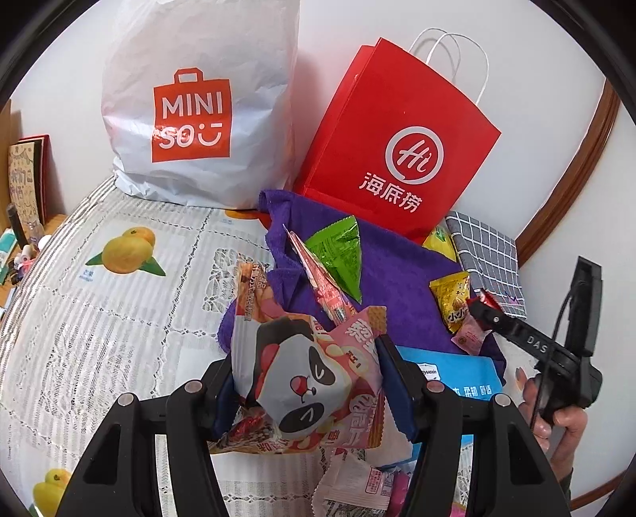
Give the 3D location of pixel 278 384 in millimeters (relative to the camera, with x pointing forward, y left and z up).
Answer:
(72, 11, -34)

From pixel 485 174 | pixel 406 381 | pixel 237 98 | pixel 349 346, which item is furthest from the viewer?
pixel 485 174

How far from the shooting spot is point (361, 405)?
0.278ft

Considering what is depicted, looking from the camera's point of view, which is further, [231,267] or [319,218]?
[319,218]

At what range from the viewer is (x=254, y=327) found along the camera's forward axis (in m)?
0.082

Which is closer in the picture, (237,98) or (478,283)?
(237,98)

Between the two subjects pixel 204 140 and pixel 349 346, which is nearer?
pixel 349 346

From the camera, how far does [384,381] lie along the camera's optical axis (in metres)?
0.091

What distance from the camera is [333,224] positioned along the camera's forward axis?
246 mm

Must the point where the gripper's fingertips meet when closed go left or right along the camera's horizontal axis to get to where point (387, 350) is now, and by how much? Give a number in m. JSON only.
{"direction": "right", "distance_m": 0.031}

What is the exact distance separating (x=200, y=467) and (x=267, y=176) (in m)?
0.281

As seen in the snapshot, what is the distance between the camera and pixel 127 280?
16.8 centimetres

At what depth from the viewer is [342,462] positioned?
13.0 centimetres

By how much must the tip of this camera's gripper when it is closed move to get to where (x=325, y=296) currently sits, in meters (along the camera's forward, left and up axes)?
(0.101, -0.011, 0.016)

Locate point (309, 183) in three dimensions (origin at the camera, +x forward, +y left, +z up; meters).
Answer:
(0.305, 0.005, 0.122)

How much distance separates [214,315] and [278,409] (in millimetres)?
136

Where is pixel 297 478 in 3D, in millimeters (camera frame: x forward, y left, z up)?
(125, 11, -139)

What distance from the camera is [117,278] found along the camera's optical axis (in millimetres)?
164

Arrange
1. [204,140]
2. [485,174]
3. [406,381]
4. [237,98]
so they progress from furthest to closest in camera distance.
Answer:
[485,174] > [204,140] > [237,98] > [406,381]

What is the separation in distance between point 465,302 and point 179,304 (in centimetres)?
34.5

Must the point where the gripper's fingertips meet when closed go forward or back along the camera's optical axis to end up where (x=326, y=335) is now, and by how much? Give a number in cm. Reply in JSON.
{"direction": "back", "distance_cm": 3.3}

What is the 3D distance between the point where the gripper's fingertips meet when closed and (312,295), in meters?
0.113

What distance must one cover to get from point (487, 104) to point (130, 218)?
0.602 meters

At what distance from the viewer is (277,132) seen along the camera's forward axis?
0.225 meters

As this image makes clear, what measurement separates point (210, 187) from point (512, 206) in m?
0.691

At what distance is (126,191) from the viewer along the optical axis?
228 millimetres

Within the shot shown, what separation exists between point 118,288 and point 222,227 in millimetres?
136
